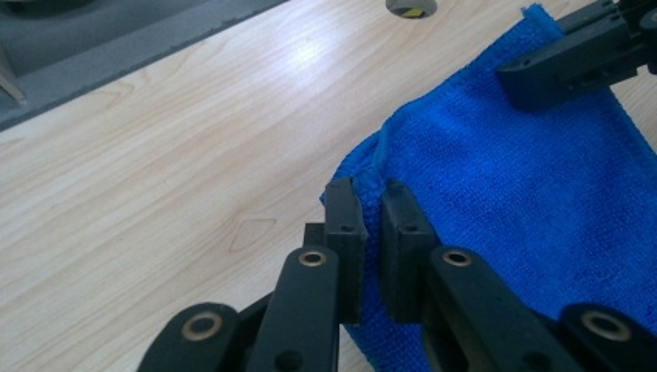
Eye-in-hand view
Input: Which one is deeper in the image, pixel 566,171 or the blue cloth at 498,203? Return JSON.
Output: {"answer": "pixel 566,171"}
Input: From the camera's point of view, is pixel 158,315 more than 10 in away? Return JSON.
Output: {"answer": false}
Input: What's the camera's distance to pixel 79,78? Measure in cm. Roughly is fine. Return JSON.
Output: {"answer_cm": 115}
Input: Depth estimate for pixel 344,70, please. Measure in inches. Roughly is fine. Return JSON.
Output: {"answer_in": 11}
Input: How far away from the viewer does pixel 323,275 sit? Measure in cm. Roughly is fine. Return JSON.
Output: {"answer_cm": 6}
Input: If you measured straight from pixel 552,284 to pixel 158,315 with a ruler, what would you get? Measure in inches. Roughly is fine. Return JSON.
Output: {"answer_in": 7}
